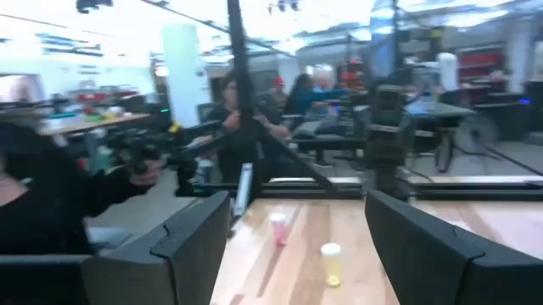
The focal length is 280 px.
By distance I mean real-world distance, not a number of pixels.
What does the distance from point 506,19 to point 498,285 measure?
4.681 m

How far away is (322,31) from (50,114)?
11.936 ft

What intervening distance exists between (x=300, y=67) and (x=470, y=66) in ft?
7.130

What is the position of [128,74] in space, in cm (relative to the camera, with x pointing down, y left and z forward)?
(-116.0, 211.9, 401.6)

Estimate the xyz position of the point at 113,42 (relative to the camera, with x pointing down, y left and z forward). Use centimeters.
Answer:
(-157.8, 226.6, 387.4)

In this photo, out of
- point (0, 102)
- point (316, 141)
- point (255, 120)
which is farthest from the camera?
point (0, 102)

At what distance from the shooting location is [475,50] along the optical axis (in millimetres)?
3471

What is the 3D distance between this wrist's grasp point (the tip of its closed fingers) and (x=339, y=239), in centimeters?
50.0

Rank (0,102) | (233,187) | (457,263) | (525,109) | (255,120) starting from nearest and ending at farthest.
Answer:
(457,263) → (255,120) → (233,187) → (0,102) → (525,109)

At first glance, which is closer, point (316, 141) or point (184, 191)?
point (184, 191)

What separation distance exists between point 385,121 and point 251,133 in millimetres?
377

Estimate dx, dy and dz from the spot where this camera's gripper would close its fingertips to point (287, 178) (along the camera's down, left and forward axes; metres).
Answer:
(0.058, -0.033, 0.770)

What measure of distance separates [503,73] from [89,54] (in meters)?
5.486

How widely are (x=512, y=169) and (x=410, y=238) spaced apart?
143.90 inches

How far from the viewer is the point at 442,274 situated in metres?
0.065

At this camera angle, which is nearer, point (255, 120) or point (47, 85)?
point (255, 120)

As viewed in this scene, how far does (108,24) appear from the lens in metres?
3.812

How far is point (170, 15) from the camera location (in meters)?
3.945

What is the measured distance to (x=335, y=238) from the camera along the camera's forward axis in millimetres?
568

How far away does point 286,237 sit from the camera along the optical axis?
59.1 cm

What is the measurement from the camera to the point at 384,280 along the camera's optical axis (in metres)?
0.435

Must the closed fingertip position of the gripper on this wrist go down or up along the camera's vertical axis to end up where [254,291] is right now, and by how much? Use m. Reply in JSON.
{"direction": "down", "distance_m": 0.201}

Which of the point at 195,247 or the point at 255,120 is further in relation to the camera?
the point at 255,120

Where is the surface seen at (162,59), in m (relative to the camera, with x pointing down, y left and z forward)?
(-1.367, 1.603, 3.976)

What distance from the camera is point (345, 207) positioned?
0.704 metres

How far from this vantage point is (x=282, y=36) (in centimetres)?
380.5

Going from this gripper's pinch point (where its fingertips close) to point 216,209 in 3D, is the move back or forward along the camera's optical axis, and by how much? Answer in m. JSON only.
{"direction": "back", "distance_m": 0.022}
